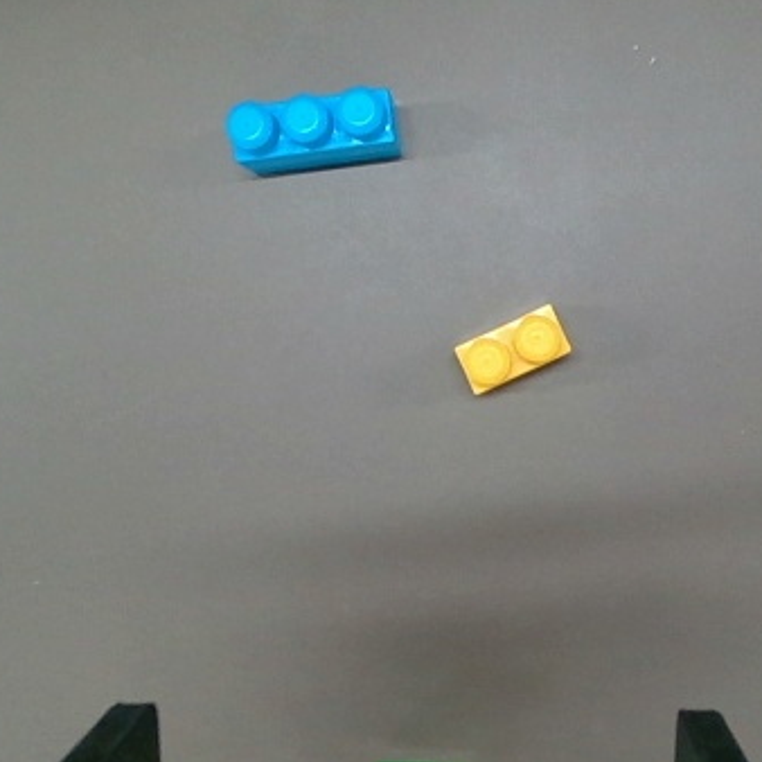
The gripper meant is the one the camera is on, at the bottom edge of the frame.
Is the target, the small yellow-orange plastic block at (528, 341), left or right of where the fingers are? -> Pretty sure it's right.
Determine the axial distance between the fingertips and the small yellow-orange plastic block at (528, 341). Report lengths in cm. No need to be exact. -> Approx. 35 cm.
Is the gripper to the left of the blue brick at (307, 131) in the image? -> No
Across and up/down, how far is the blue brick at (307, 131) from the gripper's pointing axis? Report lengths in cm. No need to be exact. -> It's 9 cm left and 18 cm up.
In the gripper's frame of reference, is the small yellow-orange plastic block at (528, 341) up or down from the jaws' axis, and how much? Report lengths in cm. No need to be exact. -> Go 6 cm up.
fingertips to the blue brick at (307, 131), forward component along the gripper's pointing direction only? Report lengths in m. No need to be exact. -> 0.35 m.
